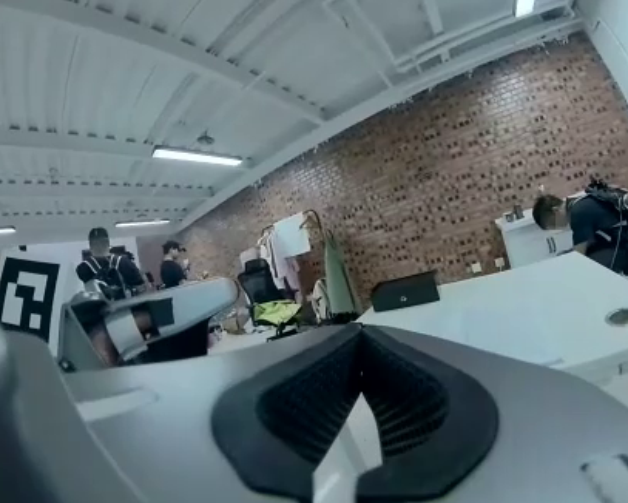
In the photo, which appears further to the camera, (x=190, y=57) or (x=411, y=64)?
(x=411, y=64)

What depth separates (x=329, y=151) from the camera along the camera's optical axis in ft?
9.330

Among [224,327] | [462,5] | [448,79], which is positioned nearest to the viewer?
[462,5]

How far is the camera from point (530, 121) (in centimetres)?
137.3

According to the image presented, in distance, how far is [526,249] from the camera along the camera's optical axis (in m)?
1.485

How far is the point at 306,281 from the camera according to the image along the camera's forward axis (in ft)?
11.099

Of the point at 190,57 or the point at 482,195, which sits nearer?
the point at 190,57

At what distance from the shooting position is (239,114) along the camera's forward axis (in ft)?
8.413

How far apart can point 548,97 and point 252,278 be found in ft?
12.602

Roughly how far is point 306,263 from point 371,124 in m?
2.035

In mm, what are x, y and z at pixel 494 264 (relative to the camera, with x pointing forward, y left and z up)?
(1879, -1747, -192)

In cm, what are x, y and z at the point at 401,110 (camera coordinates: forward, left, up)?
(215.5, -93.8, 156.6)

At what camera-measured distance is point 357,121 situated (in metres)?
2.505

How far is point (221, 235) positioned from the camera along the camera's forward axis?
4692 mm

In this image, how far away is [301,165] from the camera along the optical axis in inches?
124.56

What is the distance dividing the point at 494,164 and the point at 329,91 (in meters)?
2.085

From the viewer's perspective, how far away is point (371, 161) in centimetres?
250.4

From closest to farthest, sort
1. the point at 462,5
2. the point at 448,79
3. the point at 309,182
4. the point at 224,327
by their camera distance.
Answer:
the point at 462,5, the point at 448,79, the point at 309,182, the point at 224,327

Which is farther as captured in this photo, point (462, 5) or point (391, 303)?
point (462, 5)

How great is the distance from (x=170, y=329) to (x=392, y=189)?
8.362 ft

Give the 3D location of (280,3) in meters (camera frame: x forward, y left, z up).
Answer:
(1.182, 0.364, 1.796)

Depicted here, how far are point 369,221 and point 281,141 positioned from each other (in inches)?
73.45

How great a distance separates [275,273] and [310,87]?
2237 mm
